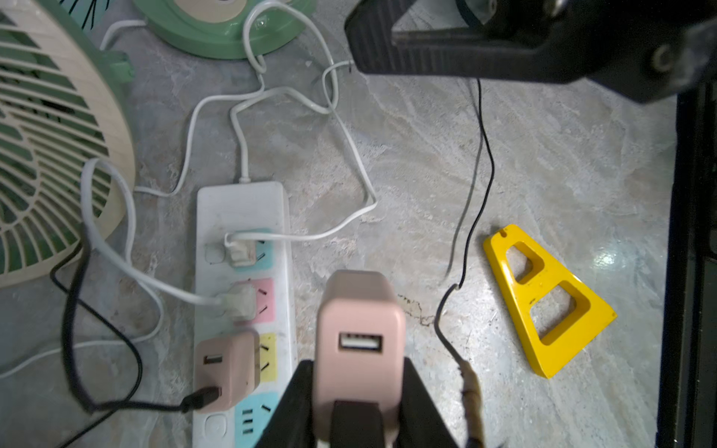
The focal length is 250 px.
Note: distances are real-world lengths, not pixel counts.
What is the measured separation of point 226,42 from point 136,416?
1.129ft

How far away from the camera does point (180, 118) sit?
0.266 metres

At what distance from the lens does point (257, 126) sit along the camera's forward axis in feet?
0.894

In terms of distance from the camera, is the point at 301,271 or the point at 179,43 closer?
the point at 301,271

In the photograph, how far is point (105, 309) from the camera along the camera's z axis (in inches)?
8.92

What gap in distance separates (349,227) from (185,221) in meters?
0.161

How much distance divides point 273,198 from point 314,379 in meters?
0.180

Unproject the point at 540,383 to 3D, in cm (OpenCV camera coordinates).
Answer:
(17.9, 14.2, 24.1)

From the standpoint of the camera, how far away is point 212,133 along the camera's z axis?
266 millimetres

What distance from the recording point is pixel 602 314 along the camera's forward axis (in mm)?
244

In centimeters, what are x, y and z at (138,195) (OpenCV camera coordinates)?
(-21.3, -2.8, 24.7)

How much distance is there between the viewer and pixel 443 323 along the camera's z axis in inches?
9.72

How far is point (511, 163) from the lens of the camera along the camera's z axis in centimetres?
29.2

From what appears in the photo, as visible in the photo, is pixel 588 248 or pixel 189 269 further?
pixel 588 248

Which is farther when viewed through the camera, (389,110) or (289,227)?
(389,110)

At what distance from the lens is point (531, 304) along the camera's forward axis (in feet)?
0.799

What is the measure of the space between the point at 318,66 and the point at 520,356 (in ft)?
1.187

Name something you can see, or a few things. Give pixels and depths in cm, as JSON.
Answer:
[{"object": "pink adapter", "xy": [359, 330], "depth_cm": 6.9}, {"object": "power strip", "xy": [240, 205], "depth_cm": 22.4}]
